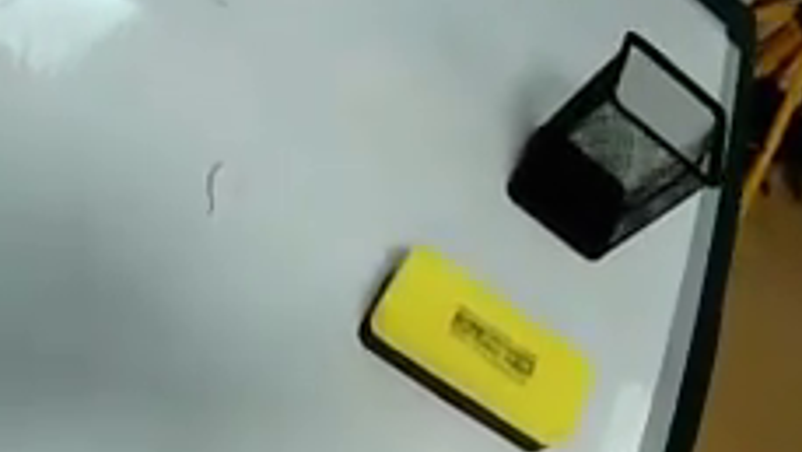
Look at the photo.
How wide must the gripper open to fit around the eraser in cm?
5.4 cm
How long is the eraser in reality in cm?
11.4 cm
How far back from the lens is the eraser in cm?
33.5 cm
